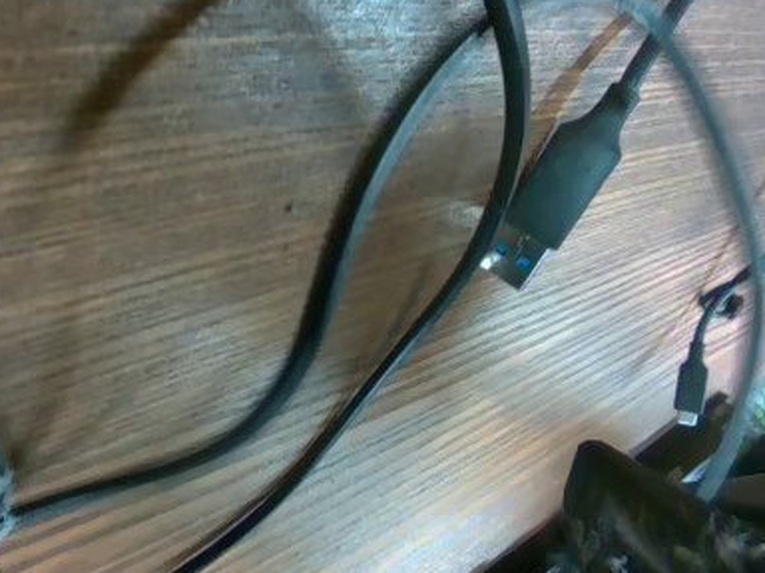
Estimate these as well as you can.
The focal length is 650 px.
**To extend this photo's scene beyond the gripper, continuing away from the small plug at (692, 379), should I add canvas on the right or left edge?**
Left.

**If the gripper must move away from the USB plug at (580, 156), should it shift left or right in this view?**
Left.

**If the robot collected items in top-down order as shown in the photo, which of the USB plug at (580, 156) or the small plug at (692, 379) would be collected later?**
The small plug.

**In a depth map coloured red for near and blue for far, would the USB plug at (580, 156) be bluer than the small plug at (692, 379)?**
No.

**Seen from the camera, would moving rightward make the gripper's sideways miss of the small plug at (692, 379) worse?**
No.

**Which wording, closer to or farther from, turns 'the small plug at (692, 379) is ___ the lens than the USB plug at (580, 156)' into a correct statement?**
Farther from.

